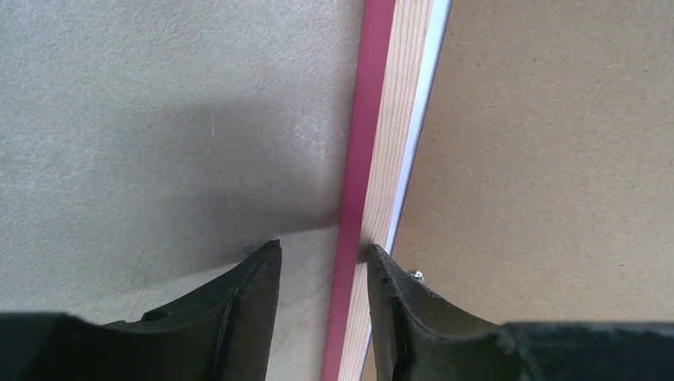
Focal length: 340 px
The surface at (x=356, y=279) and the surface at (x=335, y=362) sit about 66 mm from each other.
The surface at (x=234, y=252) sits 144 mm from the camera.
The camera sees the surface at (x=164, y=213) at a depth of 123 mm.
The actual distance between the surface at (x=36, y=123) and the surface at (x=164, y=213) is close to 45 mm.
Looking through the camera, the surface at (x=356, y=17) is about 119 mm away.
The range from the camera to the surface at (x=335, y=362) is 200 mm.
